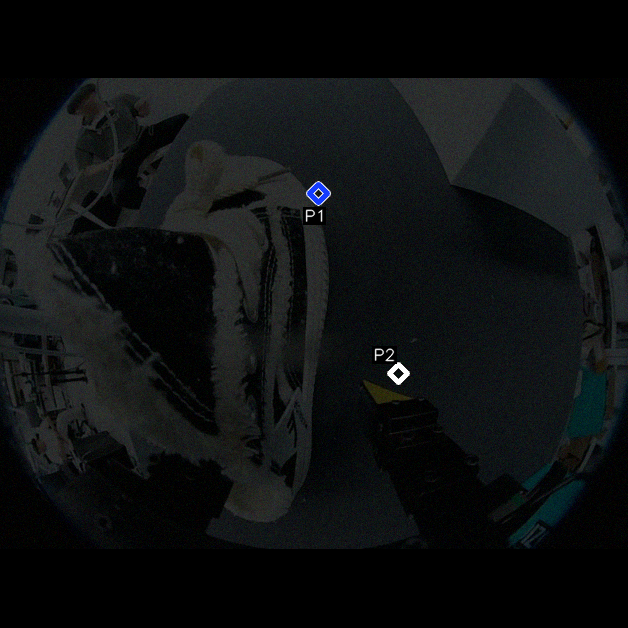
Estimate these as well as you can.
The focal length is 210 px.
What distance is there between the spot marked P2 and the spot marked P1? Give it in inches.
6.0 inches
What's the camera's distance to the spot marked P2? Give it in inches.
5.2 inches
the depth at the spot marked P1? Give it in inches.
5.9 inches
